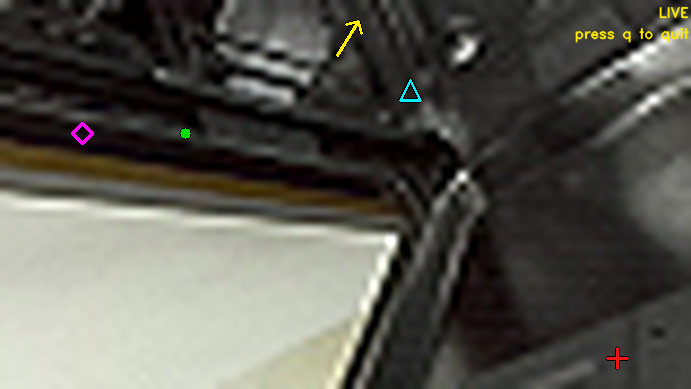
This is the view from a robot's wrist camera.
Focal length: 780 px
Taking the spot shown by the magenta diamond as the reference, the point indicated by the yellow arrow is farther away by 0.332m.
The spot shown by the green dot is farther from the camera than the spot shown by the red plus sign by 0.294m.
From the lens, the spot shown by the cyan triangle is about 0.885m away.
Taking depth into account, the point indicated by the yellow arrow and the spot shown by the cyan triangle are 0.095m apart.
